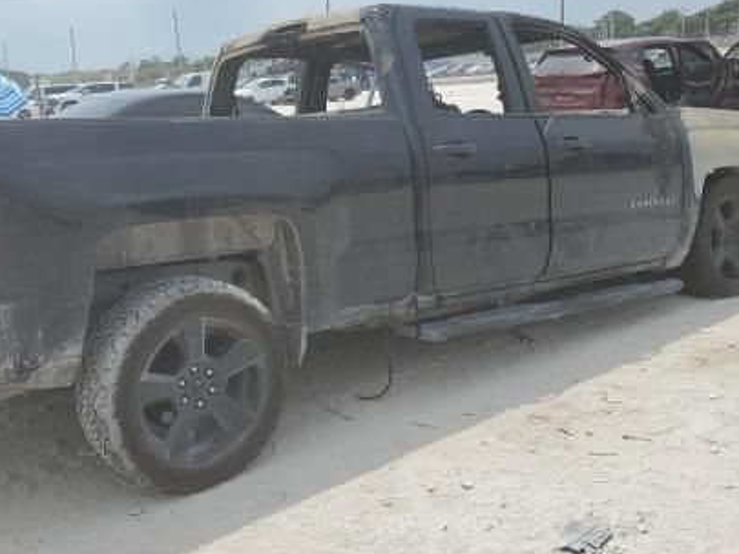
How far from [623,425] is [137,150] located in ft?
7.48

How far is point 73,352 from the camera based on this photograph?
10.1 ft

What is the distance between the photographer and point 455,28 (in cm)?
449

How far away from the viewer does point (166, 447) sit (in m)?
3.27

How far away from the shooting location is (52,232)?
9.65ft

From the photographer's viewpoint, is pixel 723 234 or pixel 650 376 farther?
pixel 723 234

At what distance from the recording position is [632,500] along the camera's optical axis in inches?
127

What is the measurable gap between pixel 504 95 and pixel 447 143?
2.20 feet

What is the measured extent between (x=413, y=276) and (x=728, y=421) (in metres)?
1.42

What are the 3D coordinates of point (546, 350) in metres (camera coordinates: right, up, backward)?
(0.94, -0.39, -4.96)

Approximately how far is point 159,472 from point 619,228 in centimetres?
286

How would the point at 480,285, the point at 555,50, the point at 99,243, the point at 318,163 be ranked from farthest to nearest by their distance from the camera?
the point at 555,50 → the point at 480,285 → the point at 318,163 → the point at 99,243

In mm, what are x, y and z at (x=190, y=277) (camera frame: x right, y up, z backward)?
(-668, -3, -3343)

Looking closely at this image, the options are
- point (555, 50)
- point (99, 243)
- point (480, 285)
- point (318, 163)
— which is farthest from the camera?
point (555, 50)

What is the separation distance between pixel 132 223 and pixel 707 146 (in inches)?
148

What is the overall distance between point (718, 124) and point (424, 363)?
2.45 meters

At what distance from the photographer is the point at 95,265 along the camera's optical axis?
3.12 m

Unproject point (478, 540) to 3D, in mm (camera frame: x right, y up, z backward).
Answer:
(351, -853, -3016)

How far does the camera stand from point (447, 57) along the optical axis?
485 cm

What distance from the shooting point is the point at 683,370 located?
4535mm

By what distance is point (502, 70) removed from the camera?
4.66 metres

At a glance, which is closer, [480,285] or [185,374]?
[185,374]

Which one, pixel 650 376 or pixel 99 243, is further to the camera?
pixel 650 376
